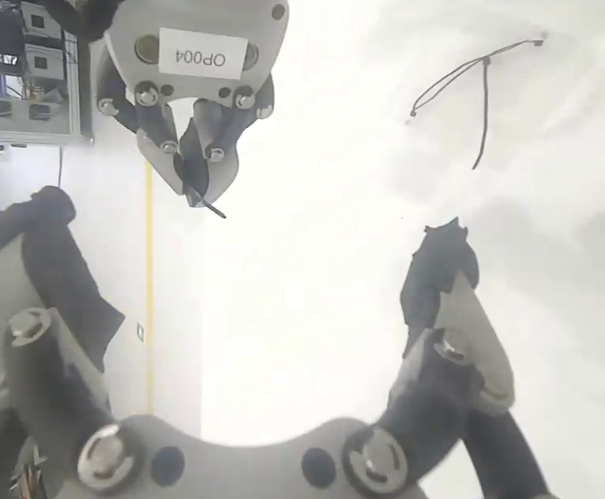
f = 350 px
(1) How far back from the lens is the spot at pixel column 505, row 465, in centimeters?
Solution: Approximately 8.9 cm.
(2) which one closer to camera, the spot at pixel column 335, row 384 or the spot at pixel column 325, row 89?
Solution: The spot at pixel column 325, row 89.
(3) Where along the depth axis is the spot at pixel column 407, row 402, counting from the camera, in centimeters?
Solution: Approximately 8.3 cm.
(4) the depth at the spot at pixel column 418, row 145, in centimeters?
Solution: Approximately 34.1 cm.
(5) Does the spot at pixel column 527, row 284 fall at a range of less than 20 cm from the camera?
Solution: No.
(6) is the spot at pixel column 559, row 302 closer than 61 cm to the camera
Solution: Yes.
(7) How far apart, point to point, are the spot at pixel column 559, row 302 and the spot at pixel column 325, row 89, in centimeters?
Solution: Approximately 28.7 cm.
